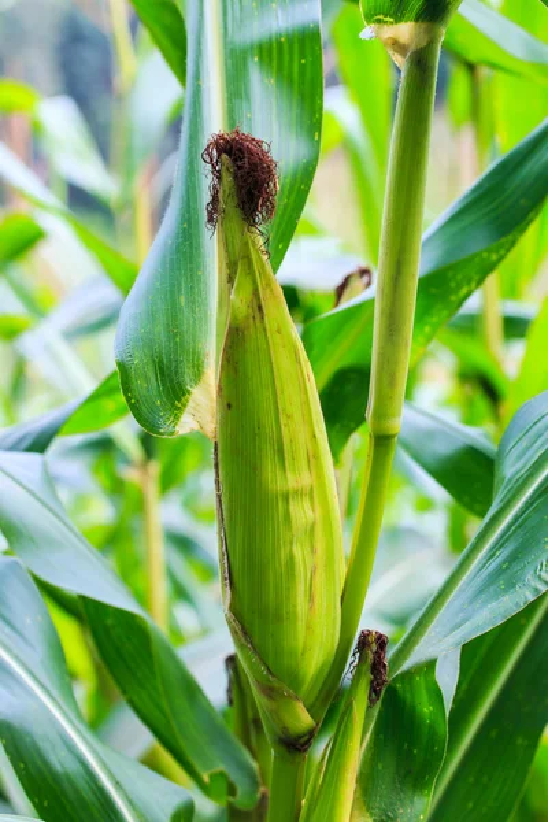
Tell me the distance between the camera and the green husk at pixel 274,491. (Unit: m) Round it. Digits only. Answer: 0.53
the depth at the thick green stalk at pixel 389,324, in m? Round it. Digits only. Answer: 0.54
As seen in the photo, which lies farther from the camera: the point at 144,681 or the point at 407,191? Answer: point at 144,681
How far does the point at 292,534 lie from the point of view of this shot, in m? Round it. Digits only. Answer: 0.53
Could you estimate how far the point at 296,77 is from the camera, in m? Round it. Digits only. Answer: 0.62
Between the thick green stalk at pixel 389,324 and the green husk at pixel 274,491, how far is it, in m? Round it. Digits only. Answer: 0.09
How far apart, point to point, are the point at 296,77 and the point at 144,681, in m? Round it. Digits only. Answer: 0.37
